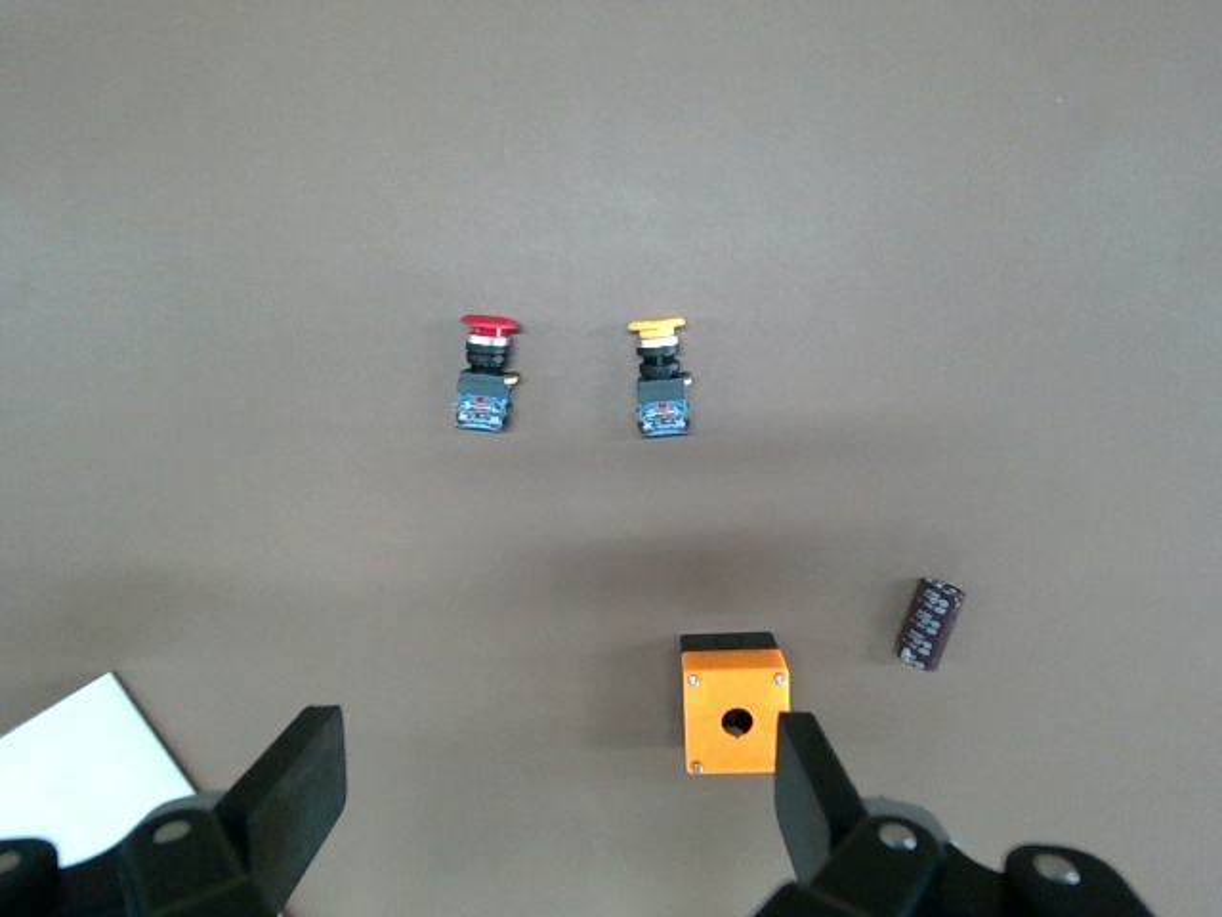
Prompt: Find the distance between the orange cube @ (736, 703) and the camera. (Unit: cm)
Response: 50.6 cm.

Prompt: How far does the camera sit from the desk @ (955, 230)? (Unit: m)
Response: Looks like 0.501 m.

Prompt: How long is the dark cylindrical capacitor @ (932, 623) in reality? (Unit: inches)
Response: Around 2.6 in long.

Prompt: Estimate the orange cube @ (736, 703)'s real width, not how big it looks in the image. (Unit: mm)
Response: Roughly 74 mm.

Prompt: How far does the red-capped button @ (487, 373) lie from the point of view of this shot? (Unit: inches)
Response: 20.1 in from the camera.

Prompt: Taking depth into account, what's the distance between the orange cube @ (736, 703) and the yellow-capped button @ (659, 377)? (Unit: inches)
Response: 9.0 in

